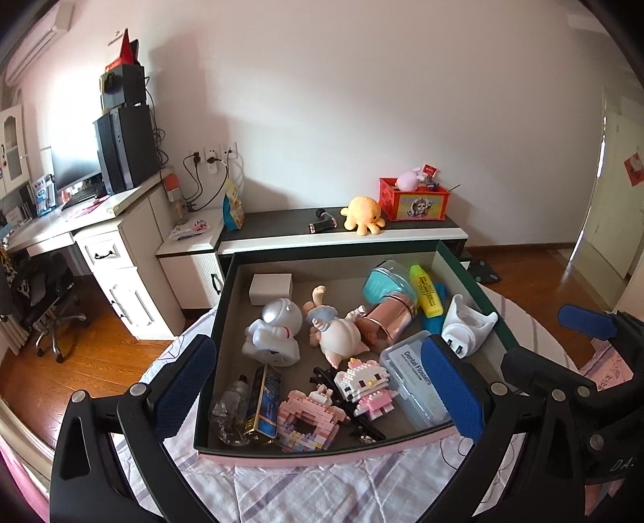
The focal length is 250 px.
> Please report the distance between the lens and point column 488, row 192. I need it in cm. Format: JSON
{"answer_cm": 135.0}
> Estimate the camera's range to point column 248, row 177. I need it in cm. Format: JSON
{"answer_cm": 118.6}
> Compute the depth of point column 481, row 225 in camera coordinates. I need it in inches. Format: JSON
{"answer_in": 59.0}
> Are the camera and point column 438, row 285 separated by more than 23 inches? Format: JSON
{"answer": false}
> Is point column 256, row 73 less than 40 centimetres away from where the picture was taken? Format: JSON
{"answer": false}
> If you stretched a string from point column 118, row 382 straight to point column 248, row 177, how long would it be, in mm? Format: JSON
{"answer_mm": 1265}
